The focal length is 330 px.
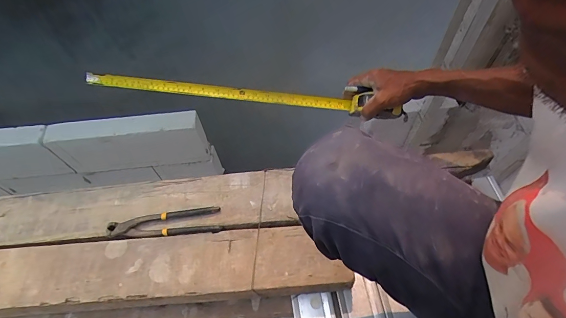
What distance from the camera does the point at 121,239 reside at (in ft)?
2.083

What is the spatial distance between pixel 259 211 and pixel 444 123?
0.718 m

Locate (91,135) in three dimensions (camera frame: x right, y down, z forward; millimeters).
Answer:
(-606, -75, 1038)

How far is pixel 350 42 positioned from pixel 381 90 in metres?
0.944

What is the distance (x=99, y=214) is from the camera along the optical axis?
0.671 meters

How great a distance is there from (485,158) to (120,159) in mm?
1099

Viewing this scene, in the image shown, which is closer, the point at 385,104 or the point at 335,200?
the point at 335,200

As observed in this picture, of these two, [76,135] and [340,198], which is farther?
[76,135]

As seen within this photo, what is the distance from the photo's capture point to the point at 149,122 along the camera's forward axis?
101.9 cm

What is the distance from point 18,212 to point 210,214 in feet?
1.446

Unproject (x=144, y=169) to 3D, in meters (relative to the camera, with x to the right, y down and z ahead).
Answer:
(-0.515, 0.041, 1.213)

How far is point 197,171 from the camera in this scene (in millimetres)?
1248

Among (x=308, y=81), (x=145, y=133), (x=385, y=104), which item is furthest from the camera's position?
(x=308, y=81)

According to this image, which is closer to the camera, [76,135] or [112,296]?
[112,296]

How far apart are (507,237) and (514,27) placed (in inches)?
28.82

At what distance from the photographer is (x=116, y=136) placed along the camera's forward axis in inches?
40.98

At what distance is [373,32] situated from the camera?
4.888 feet

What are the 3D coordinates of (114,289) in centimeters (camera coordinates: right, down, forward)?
(-30.0, 23.3, 58.3)

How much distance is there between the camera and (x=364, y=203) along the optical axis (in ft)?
1.010

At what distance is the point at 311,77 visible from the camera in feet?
4.585

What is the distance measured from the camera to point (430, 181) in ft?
1.093

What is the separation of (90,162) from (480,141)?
4.364 feet

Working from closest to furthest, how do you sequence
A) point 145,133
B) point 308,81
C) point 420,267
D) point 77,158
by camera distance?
point 420,267, point 145,133, point 77,158, point 308,81
